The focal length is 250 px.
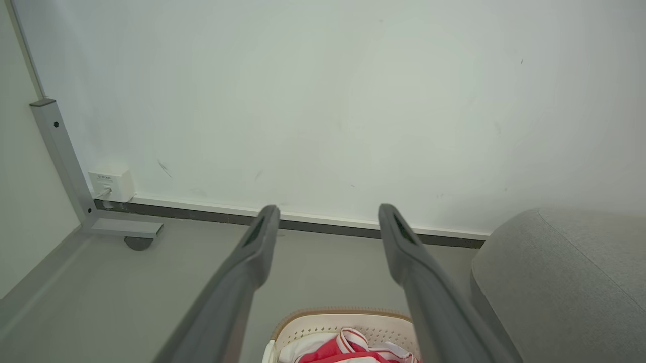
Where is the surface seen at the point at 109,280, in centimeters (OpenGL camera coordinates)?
(-52.0, -21.5, -58.0)

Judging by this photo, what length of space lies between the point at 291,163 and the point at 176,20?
1.354ft

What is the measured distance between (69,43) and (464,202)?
1133 millimetres

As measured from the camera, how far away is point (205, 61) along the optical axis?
0.56 metres

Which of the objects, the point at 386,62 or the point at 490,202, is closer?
the point at 386,62

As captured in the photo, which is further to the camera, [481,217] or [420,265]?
[481,217]

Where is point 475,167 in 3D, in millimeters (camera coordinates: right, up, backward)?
(450, 74, -720)

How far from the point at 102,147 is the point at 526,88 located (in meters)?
1.14

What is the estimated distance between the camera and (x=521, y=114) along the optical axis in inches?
25.08

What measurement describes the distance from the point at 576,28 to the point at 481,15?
0.792 feet

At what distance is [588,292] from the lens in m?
0.38

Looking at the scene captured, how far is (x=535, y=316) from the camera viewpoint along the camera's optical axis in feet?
1.48

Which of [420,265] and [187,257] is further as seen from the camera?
[187,257]

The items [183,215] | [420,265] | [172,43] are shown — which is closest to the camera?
[420,265]

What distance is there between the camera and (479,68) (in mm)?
579

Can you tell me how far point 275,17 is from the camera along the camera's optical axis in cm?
51.9

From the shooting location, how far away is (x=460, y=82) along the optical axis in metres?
0.59

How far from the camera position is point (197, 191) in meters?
0.75

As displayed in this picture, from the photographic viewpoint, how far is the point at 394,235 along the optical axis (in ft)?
0.29

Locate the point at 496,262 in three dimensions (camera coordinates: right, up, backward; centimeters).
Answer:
(40.5, -16.4, -56.3)

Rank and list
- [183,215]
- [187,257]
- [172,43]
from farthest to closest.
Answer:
[183,215], [187,257], [172,43]

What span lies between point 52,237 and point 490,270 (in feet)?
3.32

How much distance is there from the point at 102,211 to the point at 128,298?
32.5 cm
